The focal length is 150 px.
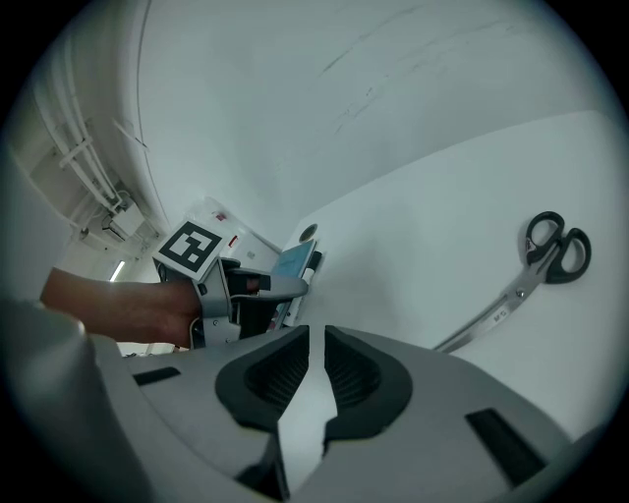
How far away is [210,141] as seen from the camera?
57.6cm

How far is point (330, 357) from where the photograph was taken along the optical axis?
3.77 inches

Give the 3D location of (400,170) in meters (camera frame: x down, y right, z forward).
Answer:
(-0.173, 0.181, 0.268)

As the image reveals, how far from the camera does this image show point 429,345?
0.089 metres

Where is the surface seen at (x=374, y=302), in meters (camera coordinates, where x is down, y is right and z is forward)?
(0.055, 0.065, 0.151)

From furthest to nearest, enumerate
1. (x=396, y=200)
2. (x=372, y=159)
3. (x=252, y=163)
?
(x=252, y=163) → (x=372, y=159) → (x=396, y=200)

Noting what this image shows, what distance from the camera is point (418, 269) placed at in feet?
0.447

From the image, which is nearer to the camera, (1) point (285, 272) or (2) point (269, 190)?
(1) point (285, 272)

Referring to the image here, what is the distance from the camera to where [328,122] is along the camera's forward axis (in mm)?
394

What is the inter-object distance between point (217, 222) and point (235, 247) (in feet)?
0.823

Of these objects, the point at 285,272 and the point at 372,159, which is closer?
the point at 285,272

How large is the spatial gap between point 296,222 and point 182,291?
79.9 centimetres

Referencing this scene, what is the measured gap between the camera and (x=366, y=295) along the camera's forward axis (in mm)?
165

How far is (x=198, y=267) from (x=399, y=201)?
28.5 centimetres

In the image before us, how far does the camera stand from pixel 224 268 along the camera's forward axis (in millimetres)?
152

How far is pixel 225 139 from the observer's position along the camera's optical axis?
546mm

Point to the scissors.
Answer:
(519,288)

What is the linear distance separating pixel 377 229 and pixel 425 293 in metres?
0.123
